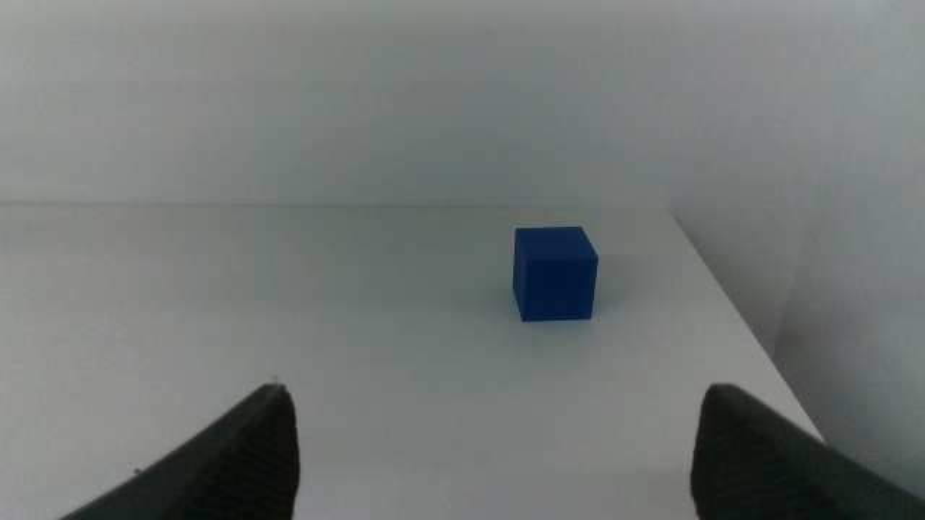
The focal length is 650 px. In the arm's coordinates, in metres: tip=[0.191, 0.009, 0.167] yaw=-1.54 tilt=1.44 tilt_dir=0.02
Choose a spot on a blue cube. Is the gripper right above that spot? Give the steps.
Blue cube: at (552, 272)
Where the gripper would land: below the picture
Error right in the picture ≈ 0.060 m
Error up in the picture ≈ 0.305 m
Picture right, in the arm's axes = (cos(yaw), sin(yaw)) = (cos(-1.54), sin(-1.54)) = (0.031, -1.000)
Picture up, in the arm's axes = (-sin(yaw), cos(yaw)) = (1.000, 0.031)
Move = error right × picture right + error up × picture up = 0.060 × (0.031, -1.000) + 0.305 × (1.000, 0.031) = (0.307, -0.051) m
Target = tip + move = (0.191, 0.009) + (0.307, -0.051) = (0.498, -0.042) m
Length of the move = √(0.307² + (-0.051)²) = 0.311 m
Lined up (within 0.02 m)? 0.311 ≥ 0.02, so no
